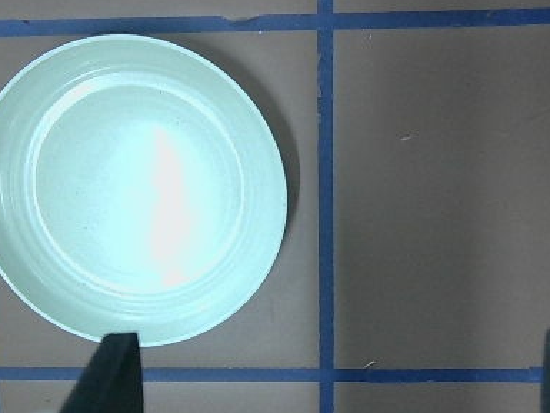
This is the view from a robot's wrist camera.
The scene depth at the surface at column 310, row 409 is 47.8 centimeters.
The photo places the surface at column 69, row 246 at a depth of 45.2 centimeters.
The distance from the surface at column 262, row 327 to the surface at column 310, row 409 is 7.0 centimeters.
